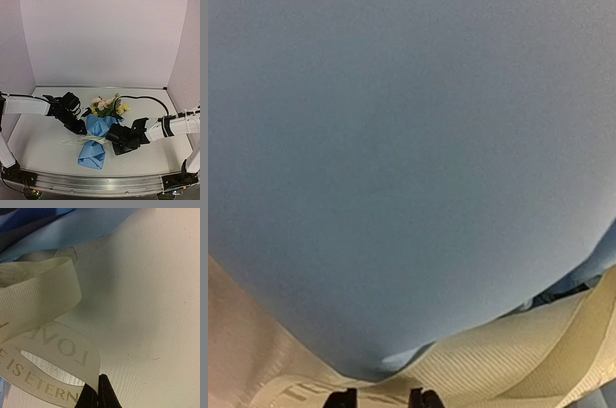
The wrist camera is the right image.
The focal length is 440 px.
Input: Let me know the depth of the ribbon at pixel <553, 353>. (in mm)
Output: 112
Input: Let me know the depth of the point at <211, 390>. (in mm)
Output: 142
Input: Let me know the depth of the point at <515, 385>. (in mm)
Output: 109
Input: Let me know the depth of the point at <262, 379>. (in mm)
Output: 151
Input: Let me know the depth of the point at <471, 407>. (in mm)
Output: 107
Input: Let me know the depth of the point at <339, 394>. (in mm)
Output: 88
